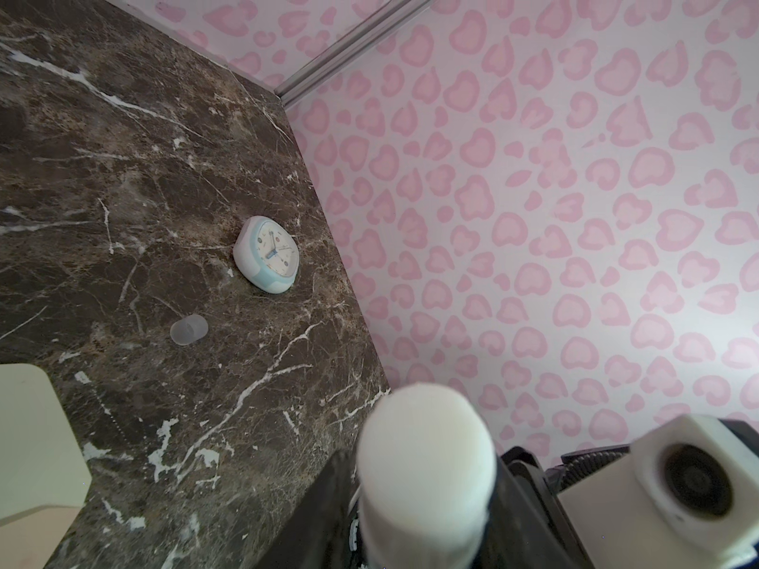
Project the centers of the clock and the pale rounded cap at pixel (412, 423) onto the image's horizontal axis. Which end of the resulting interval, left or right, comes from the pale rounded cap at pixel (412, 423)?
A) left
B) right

B)

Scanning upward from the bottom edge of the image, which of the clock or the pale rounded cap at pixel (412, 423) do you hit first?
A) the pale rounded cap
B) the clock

A)

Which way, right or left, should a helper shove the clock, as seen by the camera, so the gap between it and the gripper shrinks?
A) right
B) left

A)

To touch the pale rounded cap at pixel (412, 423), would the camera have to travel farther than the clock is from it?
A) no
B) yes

A)

